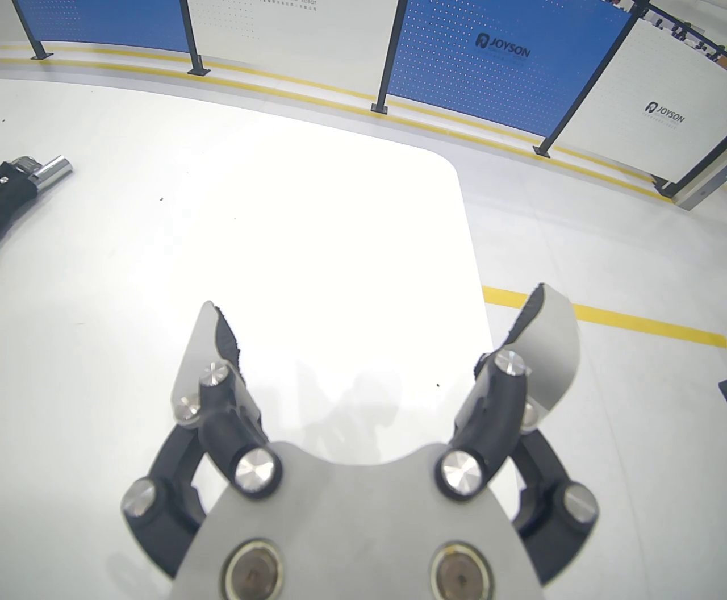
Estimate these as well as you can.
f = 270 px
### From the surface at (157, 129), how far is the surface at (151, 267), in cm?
about 23.4 cm

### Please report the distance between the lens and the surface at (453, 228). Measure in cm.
about 33.5 cm

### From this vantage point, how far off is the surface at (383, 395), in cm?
about 20.7 cm

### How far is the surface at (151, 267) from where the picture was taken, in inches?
about 9.2 in

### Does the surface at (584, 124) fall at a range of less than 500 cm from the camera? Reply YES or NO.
YES

